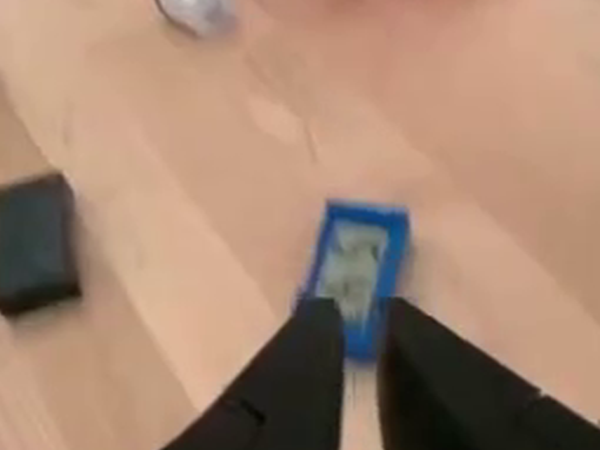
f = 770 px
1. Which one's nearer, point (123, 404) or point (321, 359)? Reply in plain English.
I'd say point (321, 359).
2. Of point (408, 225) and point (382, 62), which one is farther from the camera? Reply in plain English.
Point (382, 62) is the more distant one.
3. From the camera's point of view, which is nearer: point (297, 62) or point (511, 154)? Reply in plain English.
Point (511, 154), I think.
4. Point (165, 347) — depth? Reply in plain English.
11.8 in from the camera.
